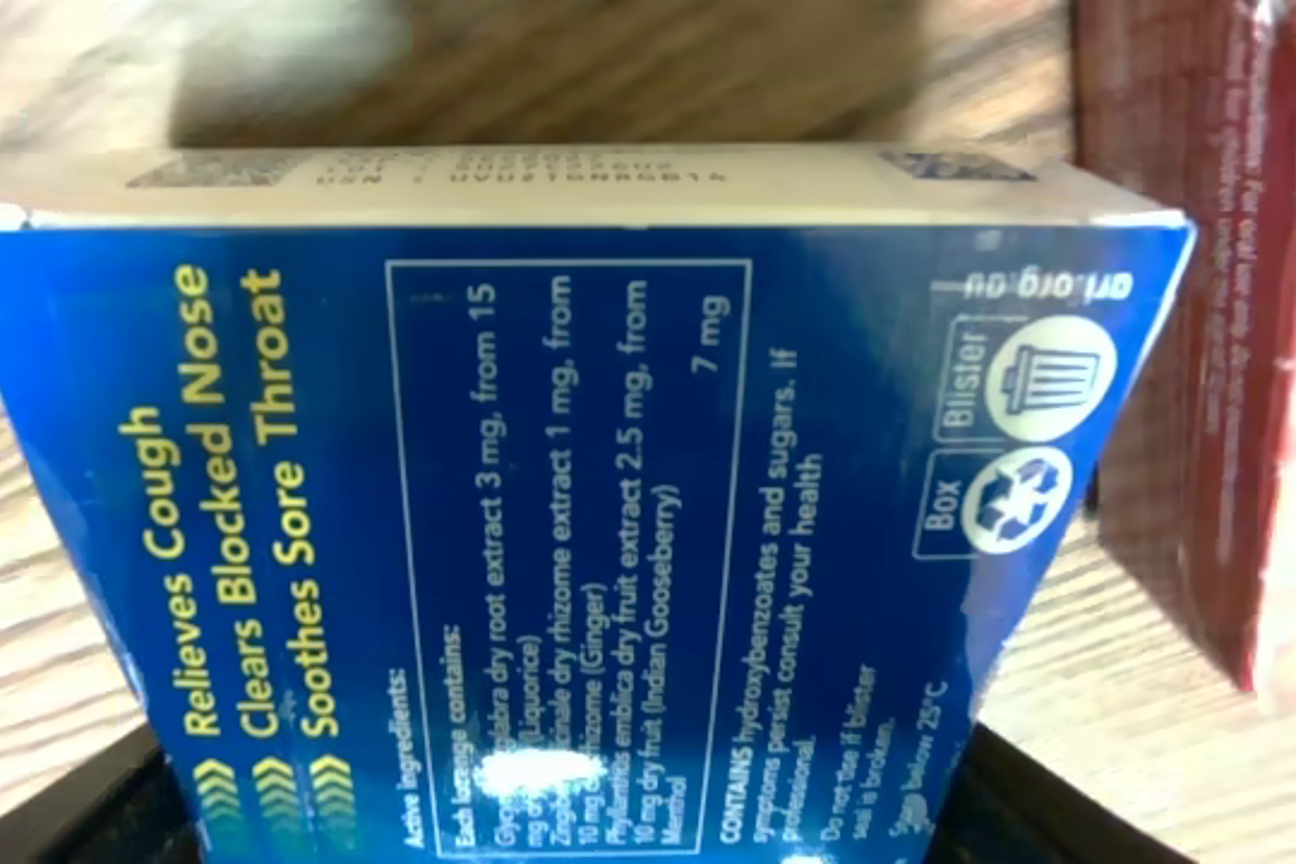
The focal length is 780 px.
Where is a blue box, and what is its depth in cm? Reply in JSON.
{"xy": [562, 447], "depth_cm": 5.3}
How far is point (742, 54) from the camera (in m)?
0.071
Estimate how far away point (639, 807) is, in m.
0.067
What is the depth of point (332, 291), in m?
0.049
